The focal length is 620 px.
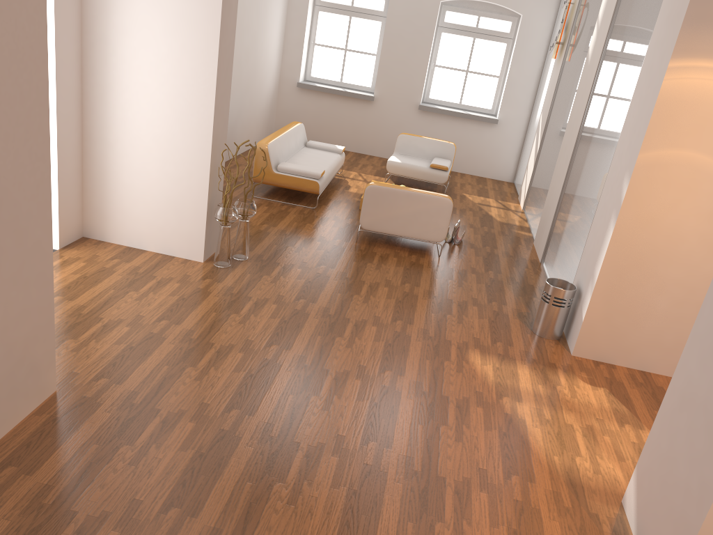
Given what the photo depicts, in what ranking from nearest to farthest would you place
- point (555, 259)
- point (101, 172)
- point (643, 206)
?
1. point (643, 206)
2. point (101, 172)
3. point (555, 259)

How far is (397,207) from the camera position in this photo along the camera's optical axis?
6273 millimetres

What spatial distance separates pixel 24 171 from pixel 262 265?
113 inches

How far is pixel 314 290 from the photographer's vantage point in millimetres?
5218

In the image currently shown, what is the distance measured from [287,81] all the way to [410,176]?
3.18 metres

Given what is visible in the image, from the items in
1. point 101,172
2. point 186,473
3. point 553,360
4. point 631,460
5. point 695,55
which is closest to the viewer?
point 186,473

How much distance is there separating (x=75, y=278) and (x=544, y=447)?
3.57 metres

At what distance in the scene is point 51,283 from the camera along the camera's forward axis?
317cm

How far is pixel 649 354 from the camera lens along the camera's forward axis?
4758mm

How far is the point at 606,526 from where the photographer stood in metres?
3.14

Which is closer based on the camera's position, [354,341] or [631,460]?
[631,460]

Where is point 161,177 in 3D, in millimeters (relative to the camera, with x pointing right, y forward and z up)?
(-1634, 5165, 754)

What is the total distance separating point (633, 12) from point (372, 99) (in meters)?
5.59

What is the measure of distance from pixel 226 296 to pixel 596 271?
285cm

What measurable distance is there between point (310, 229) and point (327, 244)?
428 millimetres

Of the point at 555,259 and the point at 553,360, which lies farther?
the point at 555,259

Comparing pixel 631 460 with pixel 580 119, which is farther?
pixel 580 119

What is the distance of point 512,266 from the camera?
659 centimetres

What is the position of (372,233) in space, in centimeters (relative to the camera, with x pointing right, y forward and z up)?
(17, 685, 37)

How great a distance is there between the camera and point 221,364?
3942mm

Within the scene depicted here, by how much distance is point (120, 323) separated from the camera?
421cm

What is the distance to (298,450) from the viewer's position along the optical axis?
3296 millimetres

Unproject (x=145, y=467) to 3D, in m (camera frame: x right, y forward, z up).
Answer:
(-1.03, 3.00, -0.97)
